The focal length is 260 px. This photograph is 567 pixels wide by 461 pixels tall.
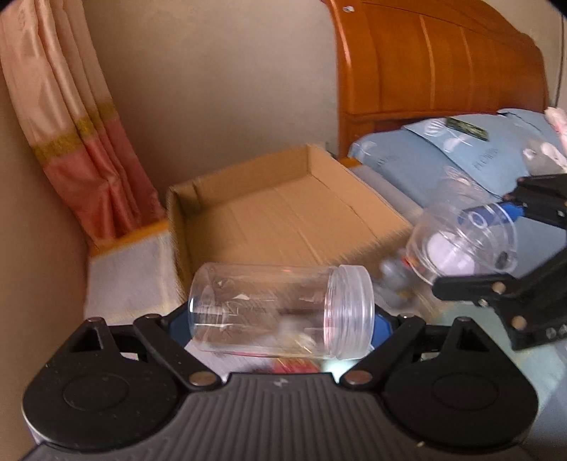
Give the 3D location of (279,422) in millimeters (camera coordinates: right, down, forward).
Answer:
(0, 37, 44)

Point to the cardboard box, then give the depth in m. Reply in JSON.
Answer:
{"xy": [283, 209], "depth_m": 0.409}

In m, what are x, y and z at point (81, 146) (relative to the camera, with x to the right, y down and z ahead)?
(-0.445, -0.204, 0.442)

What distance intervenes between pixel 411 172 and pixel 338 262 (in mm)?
547

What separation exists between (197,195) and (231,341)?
333 mm

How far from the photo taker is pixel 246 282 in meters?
0.123

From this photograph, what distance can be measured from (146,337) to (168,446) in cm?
4.7

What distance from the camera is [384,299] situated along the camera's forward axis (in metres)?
0.292

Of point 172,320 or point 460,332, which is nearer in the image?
point 460,332

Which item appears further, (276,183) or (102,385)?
(276,183)

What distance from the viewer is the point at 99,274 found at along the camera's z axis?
0.363 m

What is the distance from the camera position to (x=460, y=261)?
13.4 cm

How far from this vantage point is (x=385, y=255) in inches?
10.67

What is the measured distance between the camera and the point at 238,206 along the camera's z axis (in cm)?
42.8

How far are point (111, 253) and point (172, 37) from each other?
2.233 ft

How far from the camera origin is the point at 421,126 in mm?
748

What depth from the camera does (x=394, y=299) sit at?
0.907ft

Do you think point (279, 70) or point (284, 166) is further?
point (279, 70)
